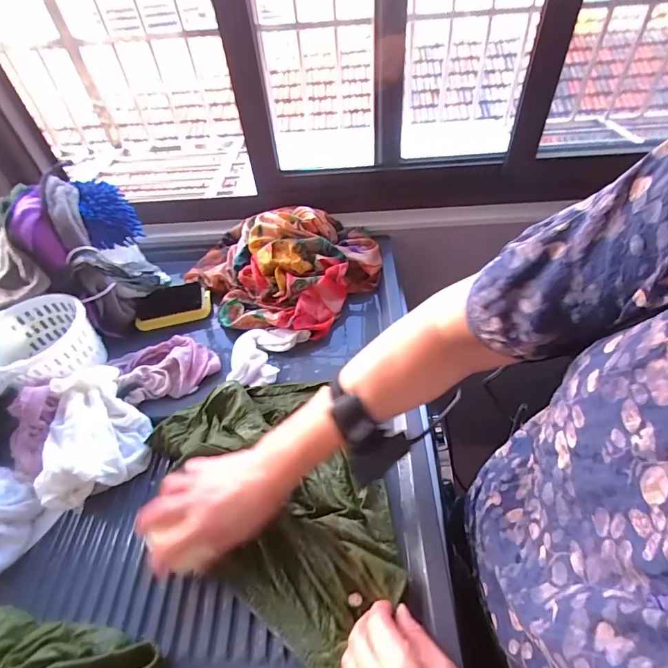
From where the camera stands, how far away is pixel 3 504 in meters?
0.445

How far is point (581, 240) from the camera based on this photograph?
24.4 centimetres

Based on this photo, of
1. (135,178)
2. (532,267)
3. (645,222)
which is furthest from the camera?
(135,178)

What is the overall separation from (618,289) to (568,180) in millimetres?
579

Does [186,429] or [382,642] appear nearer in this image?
[382,642]

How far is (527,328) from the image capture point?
0.928 feet

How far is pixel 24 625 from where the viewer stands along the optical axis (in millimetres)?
365

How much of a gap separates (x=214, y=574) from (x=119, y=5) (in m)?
1.588

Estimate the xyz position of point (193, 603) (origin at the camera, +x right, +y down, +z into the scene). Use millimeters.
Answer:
(-137, 262, 391)

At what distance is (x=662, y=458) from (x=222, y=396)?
438mm

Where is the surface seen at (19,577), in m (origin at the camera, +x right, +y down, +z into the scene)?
(-0.343, 0.264, 0.437)

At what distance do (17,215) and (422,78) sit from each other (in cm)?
66.8

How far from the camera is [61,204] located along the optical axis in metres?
0.572

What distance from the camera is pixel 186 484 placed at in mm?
424

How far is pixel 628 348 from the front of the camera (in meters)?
0.219

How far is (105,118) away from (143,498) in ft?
5.114

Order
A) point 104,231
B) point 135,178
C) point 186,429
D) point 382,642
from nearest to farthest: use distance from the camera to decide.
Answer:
point 382,642, point 186,429, point 104,231, point 135,178

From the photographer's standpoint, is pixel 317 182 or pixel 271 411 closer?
pixel 271 411

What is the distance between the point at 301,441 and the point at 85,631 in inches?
10.63

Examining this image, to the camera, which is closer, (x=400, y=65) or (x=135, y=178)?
(x=400, y=65)

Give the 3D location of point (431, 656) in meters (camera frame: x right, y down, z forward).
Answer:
(0.076, 0.251, 0.312)

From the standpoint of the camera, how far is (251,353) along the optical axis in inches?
22.31

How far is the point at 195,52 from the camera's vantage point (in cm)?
141.9
